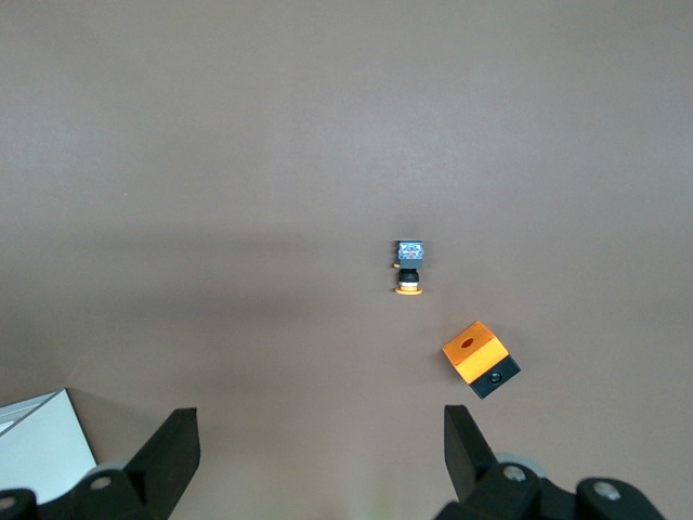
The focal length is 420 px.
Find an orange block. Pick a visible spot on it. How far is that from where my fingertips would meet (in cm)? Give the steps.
Where the fingertips would meet: pixel (321, 414), depth ~ 16.4 cm
Orange block: pixel (474, 351), depth ~ 58.1 cm
Forward = object depth - fingertip depth = 58.1 - 16.4 = 41.7 cm
Right of the fingertips ~ 18.5 cm
Down from the fingertips ~ 6.5 cm
Distance = sqrt(forward**2 + right**2 + down**2) = sqrt(41.7**2 + 18.5**2 + 6.5**2) = 46.1 cm
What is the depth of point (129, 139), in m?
0.578
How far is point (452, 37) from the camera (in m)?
0.566
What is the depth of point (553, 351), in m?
0.654
